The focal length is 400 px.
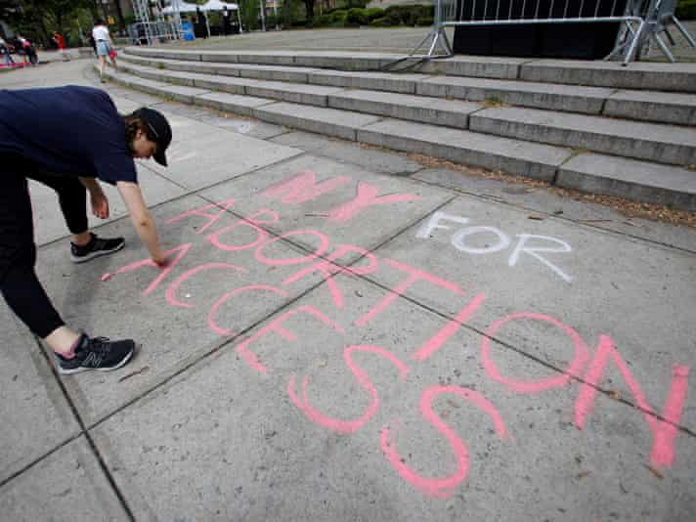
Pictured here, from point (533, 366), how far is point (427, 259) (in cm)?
100

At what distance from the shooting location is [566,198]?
348 centimetres

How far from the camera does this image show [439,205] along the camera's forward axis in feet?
11.2

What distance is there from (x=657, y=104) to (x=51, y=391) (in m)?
5.13

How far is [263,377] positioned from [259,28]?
108 ft

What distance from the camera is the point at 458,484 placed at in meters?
1.51

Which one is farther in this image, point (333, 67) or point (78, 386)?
point (333, 67)

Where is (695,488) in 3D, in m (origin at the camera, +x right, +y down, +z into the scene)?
(1.22, 0.80, 1.49)

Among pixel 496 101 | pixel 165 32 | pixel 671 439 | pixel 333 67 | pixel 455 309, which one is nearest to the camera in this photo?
pixel 671 439

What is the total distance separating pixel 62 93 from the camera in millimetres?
1865

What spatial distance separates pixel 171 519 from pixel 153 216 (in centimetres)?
270

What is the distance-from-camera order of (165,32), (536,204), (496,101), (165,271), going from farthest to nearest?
(165,32) > (496,101) > (536,204) > (165,271)

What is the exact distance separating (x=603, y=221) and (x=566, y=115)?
5.59ft

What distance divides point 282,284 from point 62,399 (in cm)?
129

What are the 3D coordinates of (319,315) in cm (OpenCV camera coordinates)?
(-17, 31, 231)

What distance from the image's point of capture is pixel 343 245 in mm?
2944

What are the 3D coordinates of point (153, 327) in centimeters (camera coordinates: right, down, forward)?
(-112, 39, 225)

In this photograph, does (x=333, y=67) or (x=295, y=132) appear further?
(x=333, y=67)

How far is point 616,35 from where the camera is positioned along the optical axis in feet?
16.3

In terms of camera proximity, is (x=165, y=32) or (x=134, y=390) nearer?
(x=134, y=390)

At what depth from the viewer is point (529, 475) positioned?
1.54m

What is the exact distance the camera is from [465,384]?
1880 millimetres

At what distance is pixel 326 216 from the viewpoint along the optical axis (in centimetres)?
334
